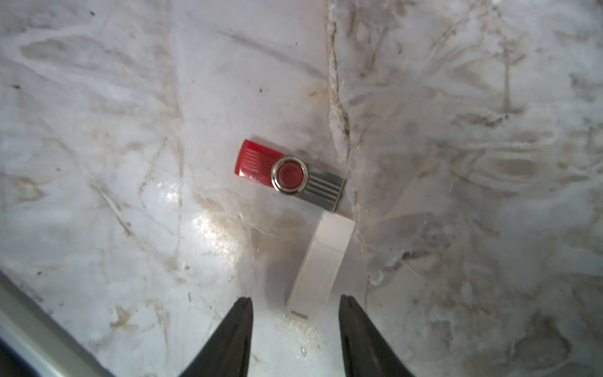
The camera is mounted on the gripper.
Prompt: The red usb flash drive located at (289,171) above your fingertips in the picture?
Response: Yes.

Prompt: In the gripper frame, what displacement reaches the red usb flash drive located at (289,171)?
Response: The gripper should go 5 mm left, 49 mm up and 32 mm forward.

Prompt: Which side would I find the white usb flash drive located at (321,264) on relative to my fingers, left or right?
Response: Going by the photo, right.

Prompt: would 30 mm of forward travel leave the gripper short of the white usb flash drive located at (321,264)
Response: No.

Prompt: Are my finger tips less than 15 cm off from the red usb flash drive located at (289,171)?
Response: Yes.

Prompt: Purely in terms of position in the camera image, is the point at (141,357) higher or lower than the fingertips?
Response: The point at (141,357) is lower in the camera image.

